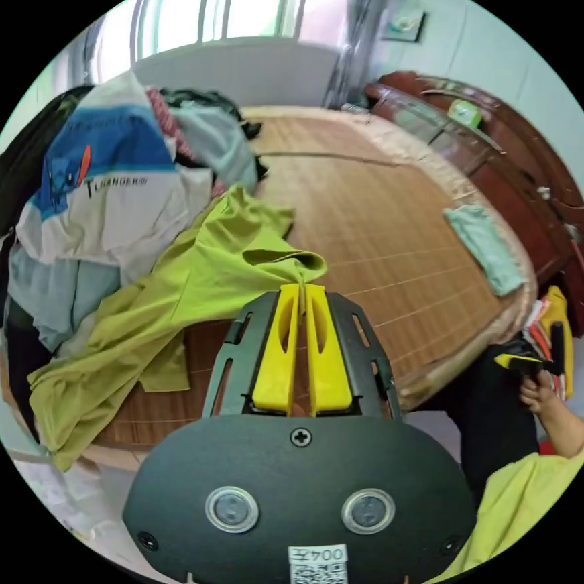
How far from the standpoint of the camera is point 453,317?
0.427 meters

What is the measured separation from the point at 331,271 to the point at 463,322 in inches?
17.58

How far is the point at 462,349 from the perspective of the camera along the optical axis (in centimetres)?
38.1

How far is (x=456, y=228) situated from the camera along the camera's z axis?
24.42 inches

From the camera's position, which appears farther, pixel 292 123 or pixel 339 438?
pixel 292 123

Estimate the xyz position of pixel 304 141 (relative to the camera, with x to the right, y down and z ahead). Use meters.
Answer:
(0.060, -0.838, 0.850)

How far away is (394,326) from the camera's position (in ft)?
1.342

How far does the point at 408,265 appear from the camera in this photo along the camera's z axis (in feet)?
1.648

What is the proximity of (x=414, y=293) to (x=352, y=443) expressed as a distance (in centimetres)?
52.7

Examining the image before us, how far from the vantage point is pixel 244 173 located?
546mm

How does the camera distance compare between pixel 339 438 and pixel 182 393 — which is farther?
pixel 182 393

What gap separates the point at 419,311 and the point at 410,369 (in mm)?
162

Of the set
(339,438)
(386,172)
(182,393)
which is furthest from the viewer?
(386,172)

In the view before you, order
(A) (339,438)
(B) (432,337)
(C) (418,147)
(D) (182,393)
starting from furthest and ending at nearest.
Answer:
1. (C) (418,147)
2. (B) (432,337)
3. (D) (182,393)
4. (A) (339,438)

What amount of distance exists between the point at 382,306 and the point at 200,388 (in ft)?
1.479

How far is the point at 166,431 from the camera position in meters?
0.274

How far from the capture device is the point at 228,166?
498 millimetres

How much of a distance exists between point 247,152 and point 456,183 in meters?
1.286

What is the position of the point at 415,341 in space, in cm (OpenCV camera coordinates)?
(30.2, 12.3, 39.4)

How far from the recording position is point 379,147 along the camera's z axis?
3.255 ft

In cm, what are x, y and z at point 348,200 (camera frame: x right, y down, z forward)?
(20.3, -33.3, 61.6)

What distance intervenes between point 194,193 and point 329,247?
0.386 meters
